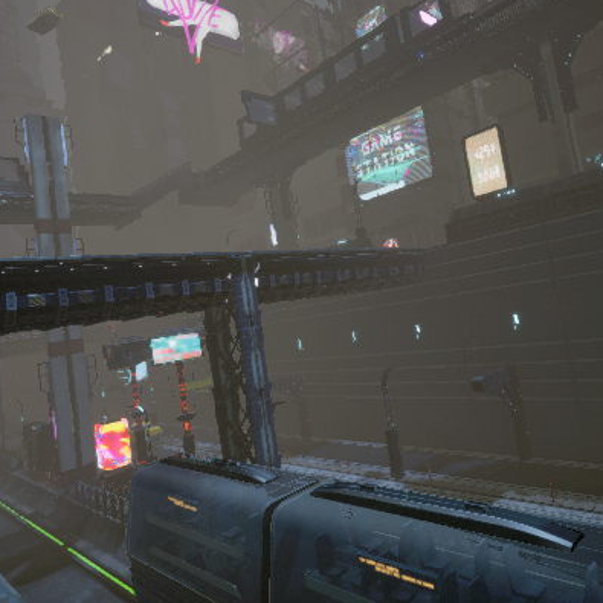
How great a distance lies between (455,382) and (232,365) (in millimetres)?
13801

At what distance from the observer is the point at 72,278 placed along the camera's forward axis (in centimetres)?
1677

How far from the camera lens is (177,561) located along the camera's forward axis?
16.2 metres

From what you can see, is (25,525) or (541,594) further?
(25,525)

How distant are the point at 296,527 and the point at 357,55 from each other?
29827mm

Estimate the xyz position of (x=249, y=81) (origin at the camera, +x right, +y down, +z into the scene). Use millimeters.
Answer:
(-6796, -30230, 66428)

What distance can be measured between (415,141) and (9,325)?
3401 cm

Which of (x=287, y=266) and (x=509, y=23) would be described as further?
(x=509, y=23)

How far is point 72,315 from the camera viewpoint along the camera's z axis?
17170 mm

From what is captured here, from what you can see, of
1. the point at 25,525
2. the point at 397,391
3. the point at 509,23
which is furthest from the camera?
the point at 25,525

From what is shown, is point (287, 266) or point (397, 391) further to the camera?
point (397, 391)

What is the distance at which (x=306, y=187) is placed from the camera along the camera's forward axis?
59.6m

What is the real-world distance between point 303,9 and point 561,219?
165ft

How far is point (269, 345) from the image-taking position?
42317mm

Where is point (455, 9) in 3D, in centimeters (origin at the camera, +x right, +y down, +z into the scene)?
(1271, -2412, 3710)

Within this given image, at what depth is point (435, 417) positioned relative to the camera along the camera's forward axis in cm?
2966

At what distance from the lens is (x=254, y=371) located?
20.7 m

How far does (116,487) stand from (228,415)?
1252cm

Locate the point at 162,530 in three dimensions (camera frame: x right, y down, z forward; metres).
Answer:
(-4.76, 8.09, 19.21)

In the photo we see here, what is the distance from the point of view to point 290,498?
13.2m

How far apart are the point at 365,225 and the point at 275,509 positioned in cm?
3693

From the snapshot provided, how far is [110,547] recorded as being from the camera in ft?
90.6

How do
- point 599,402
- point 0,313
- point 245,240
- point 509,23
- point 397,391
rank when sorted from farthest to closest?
point 245,240 > point 397,391 > point 509,23 > point 599,402 > point 0,313
